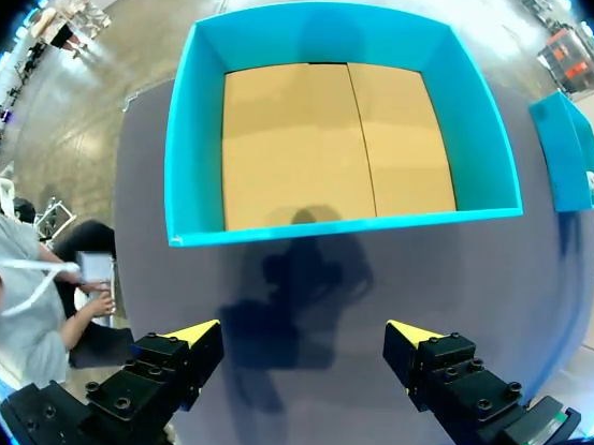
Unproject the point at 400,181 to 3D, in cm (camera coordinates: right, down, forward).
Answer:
(15.1, -6.2, 30.8)

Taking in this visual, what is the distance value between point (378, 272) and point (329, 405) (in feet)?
0.818

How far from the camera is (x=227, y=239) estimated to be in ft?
0.565

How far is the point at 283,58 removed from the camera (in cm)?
30.5

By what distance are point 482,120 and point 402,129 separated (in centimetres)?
13.5

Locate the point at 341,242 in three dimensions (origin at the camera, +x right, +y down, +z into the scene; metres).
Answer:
(0.060, 0.028, 0.307)

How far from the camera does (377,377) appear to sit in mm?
292

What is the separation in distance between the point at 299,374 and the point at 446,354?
0.313 meters

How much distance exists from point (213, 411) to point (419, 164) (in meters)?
0.568

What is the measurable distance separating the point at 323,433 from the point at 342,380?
0.148m

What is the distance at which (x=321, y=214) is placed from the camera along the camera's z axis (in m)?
0.310

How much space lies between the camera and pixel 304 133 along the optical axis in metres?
0.316

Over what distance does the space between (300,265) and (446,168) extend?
28.2cm

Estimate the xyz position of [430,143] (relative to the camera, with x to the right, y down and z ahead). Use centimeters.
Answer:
(21.5, -13.4, 31.0)

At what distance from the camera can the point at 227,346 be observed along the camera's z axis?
304mm

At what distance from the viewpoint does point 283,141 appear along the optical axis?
316mm

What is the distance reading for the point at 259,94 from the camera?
0.320 metres

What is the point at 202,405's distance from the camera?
29.7cm
